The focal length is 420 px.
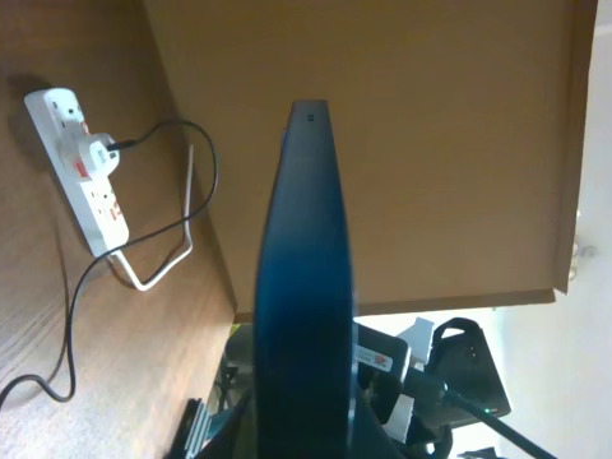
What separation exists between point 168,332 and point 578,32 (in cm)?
88.4

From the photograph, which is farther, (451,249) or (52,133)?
(451,249)

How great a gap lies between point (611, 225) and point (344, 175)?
8.216ft

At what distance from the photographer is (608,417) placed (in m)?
3.201

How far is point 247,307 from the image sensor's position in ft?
3.590

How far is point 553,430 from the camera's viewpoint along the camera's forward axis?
131.00 inches

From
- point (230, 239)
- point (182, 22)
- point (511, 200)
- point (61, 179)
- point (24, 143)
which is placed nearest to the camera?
point (24, 143)

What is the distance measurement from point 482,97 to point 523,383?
3107 mm

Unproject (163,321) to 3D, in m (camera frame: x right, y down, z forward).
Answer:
(-0.236, 0.154, 0.692)

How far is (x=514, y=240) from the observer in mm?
913

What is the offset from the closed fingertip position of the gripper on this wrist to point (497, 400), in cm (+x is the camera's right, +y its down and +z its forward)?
(12.0, 7.4, 16.0)

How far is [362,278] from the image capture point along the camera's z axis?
1.008 metres

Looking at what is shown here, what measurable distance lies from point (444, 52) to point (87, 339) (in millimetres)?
741

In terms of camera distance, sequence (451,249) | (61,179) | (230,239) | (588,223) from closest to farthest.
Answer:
(61,179)
(451,249)
(230,239)
(588,223)

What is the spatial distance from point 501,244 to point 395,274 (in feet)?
0.814

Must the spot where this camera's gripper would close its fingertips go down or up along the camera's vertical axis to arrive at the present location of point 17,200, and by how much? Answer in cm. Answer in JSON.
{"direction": "up", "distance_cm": 6.3}

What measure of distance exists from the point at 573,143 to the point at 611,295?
2.604 meters

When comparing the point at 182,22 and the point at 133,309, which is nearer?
the point at 133,309

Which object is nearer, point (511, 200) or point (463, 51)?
point (463, 51)

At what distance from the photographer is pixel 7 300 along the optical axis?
40.1cm

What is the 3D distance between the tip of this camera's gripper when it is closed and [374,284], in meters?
0.938

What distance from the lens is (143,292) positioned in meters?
0.642

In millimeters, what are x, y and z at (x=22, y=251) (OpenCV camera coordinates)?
(-291, 23, 427)

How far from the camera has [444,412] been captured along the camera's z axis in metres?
0.246

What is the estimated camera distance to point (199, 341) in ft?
2.684

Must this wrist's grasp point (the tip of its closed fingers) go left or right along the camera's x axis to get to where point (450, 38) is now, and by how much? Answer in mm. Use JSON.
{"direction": "right", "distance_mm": 264}

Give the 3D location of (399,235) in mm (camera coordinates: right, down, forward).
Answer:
(214, 13, 940)
